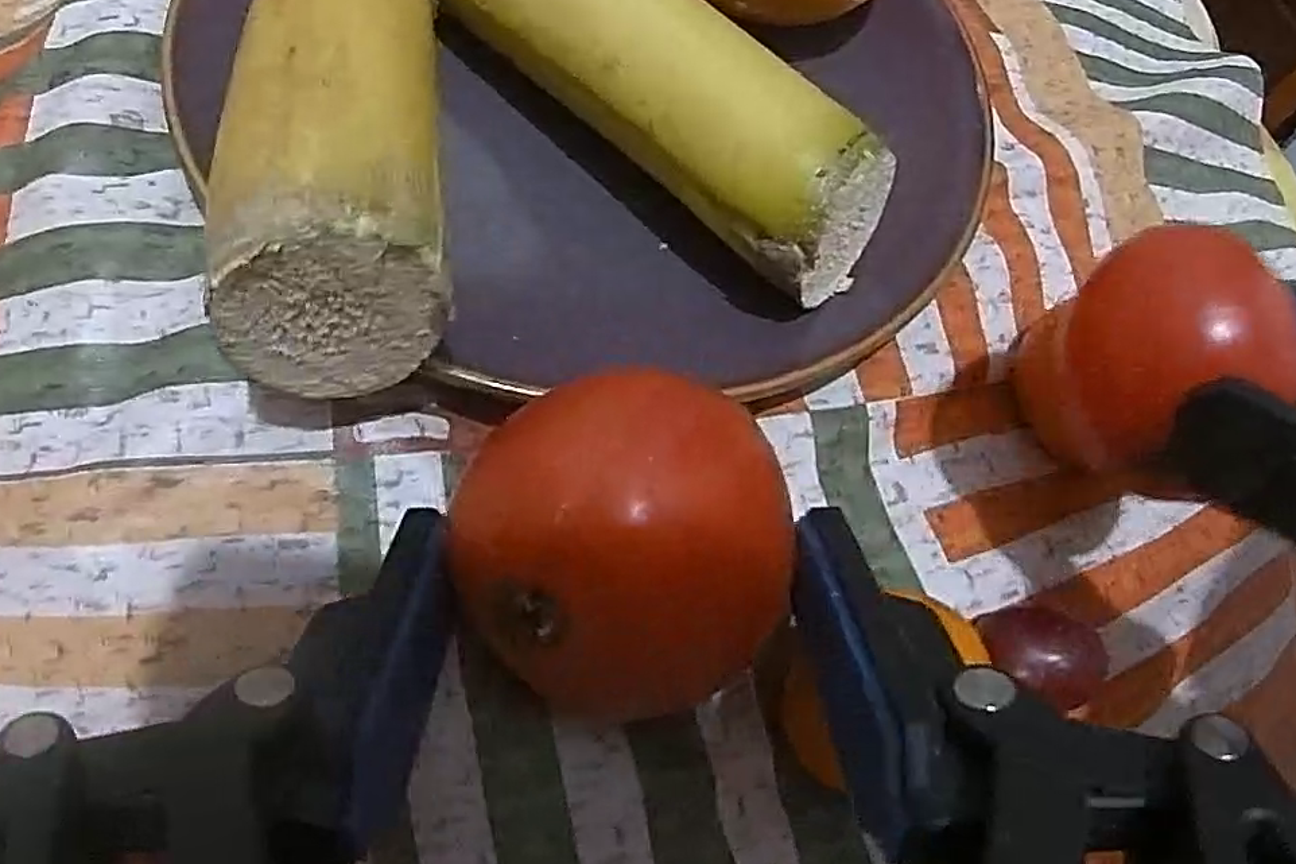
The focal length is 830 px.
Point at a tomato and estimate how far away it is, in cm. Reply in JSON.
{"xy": [623, 522], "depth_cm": 9.6}
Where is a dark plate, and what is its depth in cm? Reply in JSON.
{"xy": [577, 267], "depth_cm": 16.0}
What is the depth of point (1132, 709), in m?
0.131
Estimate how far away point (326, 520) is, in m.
0.125
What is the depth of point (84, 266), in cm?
13.6
